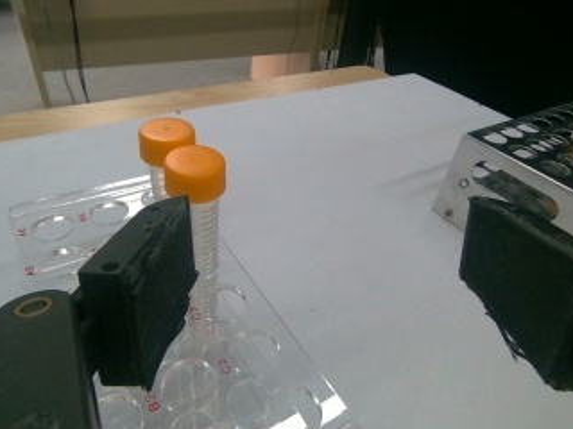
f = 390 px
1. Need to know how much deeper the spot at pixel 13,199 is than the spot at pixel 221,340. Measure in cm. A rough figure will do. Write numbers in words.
Fifteen centimetres.
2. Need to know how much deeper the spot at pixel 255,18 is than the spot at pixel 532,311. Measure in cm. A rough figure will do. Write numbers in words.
One hundred fifty centimetres.
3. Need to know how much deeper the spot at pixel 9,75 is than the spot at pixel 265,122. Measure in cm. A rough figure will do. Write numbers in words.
One hundred sixty-five centimetres.
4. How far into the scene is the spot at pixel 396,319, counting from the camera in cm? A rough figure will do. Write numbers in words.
Twenty-four centimetres.
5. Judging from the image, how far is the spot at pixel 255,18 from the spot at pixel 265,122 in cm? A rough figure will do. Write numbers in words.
One hundred thirty-four centimetres.
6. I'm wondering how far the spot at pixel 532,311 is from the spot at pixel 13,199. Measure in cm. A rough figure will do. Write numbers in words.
Thirty-three centimetres.
